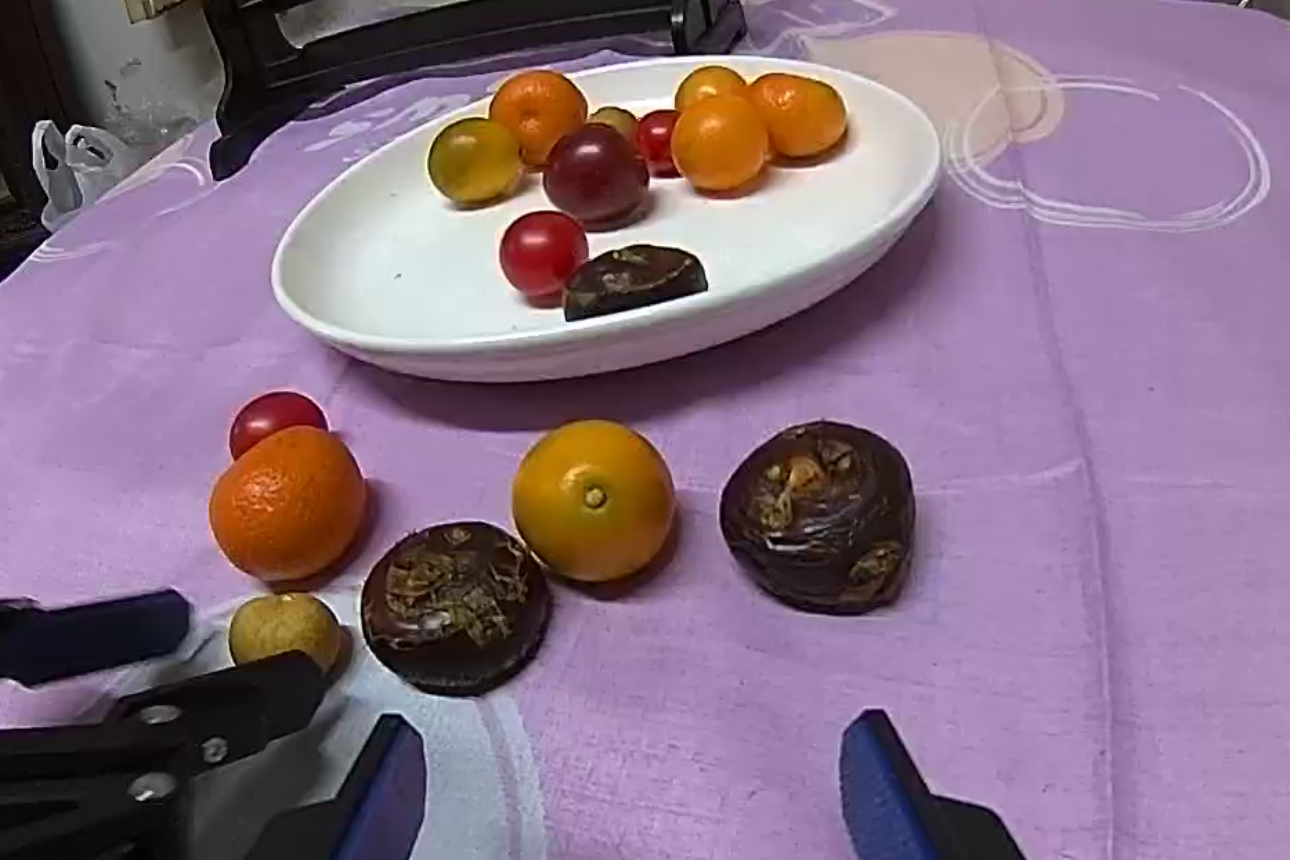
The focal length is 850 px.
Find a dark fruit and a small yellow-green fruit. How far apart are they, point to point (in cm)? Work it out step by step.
Dark fruit: at (819, 519), depth ≈ 17.7 cm
Small yellow-green fruit: at (286, 629), depth ≈ 18.6 cm
Difference in the image plane ≈ 12.3 cm
Depth difference = 18.6 − 17.7 = 0.9 cm
Total distance = √(difference in the image plane² + depth difference²) = √(12.3² + 0.9²) = 12.3 cm
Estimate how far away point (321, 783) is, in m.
0.177
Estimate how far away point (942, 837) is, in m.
0.088
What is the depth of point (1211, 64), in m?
0.339
